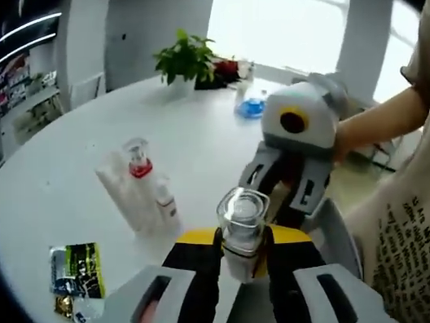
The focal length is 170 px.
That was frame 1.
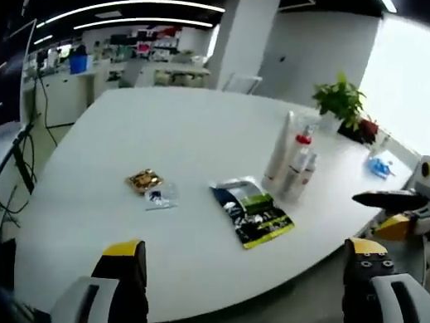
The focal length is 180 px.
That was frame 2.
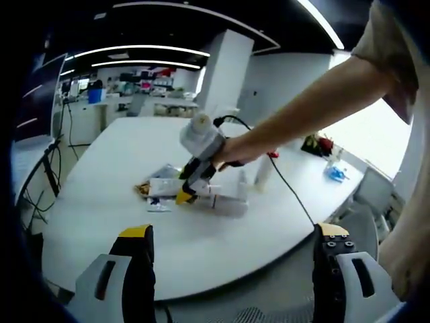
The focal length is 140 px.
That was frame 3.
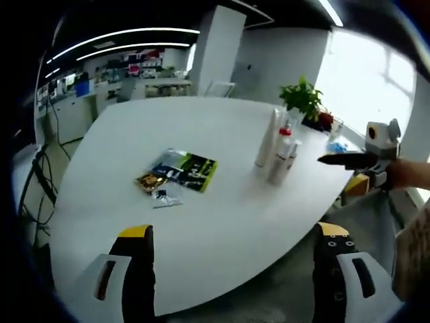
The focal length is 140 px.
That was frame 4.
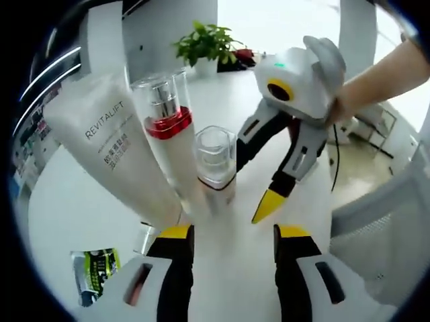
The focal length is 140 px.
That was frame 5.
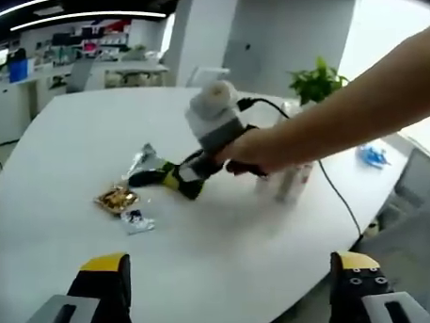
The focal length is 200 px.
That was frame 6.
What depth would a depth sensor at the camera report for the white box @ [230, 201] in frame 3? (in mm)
Roughly 325 mm.
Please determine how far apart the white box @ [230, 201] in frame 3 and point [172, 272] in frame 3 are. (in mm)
Somewhere around 204 mm.
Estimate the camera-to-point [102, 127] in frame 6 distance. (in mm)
About 516 mm from the camera.
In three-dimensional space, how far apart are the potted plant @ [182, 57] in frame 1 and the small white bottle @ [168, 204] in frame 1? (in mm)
They're about 835 mm apart.
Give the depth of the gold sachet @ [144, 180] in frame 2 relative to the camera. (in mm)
Depth: 345 mm.
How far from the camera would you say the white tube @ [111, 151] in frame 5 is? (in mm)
The white tube @ [111, 151] in frame 5 sits about 56 mm away.
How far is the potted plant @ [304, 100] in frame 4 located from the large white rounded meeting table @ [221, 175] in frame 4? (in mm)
Around 923 mm, point to point.
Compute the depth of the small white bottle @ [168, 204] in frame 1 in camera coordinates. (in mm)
Depth: 270 mm.
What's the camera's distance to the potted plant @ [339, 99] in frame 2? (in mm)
The camera is 806 mm from the potted plant @ [339, 99] in frame 2.
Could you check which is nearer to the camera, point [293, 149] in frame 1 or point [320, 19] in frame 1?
The closer one is point [293, 149] in frame 1.
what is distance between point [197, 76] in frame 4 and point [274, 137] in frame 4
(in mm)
2713 mm or so.
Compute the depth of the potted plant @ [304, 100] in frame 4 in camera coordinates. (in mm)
The camera is 866 mm from the potted plant @ [304, 100] in frame 4.
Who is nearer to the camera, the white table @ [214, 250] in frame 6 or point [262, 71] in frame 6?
The nearer one is the white table @ [214, 250] in frame 6.
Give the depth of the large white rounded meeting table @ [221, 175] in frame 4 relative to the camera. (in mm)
I'd estimate 355 mm.
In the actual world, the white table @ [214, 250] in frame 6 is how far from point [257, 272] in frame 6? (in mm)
Around 67 mm, point to point.
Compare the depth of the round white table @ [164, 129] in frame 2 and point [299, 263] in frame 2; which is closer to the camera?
Point [299, 263] in frame 2 is in front.
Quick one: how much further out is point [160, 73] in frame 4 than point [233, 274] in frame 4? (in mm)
About 3073 mm further away.
